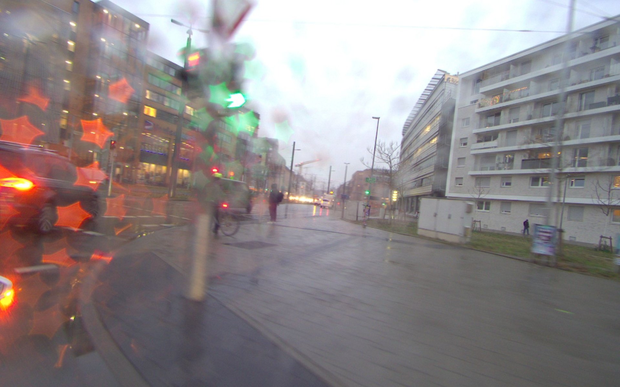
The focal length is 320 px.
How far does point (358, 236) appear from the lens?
12655mm

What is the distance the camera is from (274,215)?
15.1 m

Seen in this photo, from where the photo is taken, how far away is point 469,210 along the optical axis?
13483mm

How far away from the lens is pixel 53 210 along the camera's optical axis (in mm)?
7080

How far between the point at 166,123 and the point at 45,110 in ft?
81.3

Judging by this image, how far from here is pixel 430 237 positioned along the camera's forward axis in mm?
14595

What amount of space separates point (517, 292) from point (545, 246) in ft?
16.5

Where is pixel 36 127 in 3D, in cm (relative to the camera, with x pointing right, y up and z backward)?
(-4064, 1060, -4706)

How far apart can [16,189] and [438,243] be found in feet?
42.8

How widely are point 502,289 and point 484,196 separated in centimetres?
4028

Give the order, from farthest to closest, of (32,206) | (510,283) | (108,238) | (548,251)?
(548,251) → (108,238) → (510,283) → (32,206)

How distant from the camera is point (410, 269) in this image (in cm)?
719

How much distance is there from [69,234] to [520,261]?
13051 mm

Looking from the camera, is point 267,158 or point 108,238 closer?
point 108,238

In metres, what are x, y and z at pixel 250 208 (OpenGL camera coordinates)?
(-3.95, -0.38, -20.82)

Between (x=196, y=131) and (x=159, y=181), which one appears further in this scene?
(x=196, y=131)

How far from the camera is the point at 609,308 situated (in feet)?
18.5

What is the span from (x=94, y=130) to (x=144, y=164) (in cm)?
5037

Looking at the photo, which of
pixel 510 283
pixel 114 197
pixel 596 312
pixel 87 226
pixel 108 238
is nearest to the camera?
pixel 596 312

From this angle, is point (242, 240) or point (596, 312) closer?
point (596, 312)

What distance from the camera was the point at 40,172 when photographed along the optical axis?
6.15 meters

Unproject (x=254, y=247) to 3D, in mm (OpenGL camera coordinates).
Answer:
(-1439, -1122, -8106)

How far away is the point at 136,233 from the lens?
8424 millimetres
